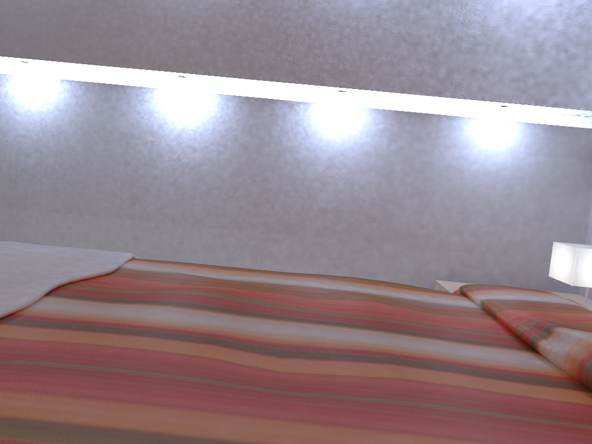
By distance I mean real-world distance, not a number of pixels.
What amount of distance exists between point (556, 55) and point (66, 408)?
9.91ft

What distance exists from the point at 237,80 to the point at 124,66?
0.65 m

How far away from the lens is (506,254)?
10.4ft

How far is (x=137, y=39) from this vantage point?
2916 mm

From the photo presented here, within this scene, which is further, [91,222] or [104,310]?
[91,222]

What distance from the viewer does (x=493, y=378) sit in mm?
1018

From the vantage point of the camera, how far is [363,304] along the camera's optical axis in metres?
1.51

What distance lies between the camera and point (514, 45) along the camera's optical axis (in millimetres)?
2854

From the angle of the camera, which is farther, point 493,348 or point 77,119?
point 77,119

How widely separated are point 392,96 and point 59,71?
205 centimetres

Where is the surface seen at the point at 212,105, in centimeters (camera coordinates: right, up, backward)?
(-51, 72, -315)

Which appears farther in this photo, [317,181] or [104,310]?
[317,181]

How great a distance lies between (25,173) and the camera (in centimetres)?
322

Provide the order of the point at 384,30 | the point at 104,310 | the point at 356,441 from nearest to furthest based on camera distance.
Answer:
1. the point at 356,441
2. the point at 104,310
3. the point at 384,30

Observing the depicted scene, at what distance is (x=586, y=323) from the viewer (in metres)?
1.37

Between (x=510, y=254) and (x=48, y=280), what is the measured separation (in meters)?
2.69

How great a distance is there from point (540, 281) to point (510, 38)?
4.80ft

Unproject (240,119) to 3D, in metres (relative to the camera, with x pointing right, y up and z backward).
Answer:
(-0.34, 0.63, -3.15)

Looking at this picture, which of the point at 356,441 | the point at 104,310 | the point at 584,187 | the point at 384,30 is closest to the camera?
the point at 356,441

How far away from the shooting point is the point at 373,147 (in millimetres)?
3144

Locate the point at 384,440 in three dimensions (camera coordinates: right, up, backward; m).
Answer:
(0.12, -0.30, -0.70)

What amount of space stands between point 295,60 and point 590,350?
7.45ft

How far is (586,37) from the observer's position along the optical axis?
112 inches
